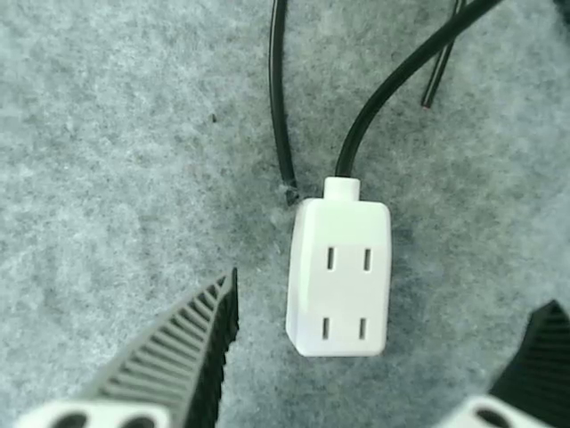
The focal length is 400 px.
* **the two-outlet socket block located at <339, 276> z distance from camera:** 4.8 in
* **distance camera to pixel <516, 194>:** 5.7 in
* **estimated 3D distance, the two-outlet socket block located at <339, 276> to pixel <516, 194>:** 2.9 in
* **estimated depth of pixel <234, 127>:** 5.3 in
